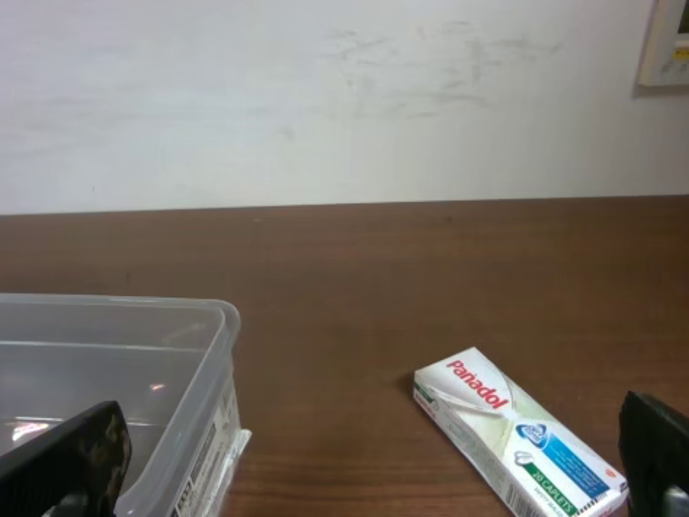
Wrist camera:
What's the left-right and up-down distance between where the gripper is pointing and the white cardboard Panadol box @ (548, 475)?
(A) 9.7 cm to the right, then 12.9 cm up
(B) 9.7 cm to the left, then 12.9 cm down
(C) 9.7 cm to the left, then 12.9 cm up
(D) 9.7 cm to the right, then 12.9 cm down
(D) 9.7 cm to the right, then 12.9 cm down

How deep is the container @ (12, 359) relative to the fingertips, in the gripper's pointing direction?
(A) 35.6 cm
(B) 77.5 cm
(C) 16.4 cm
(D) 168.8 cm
(C) 16.4 cm

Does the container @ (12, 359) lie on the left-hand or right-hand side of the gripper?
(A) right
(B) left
(B) left

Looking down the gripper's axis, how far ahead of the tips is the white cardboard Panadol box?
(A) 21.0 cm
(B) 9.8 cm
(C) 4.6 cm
(B) 9.8 cm

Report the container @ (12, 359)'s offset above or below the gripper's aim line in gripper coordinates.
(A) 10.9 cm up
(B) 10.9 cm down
(B) 10.9 cm down

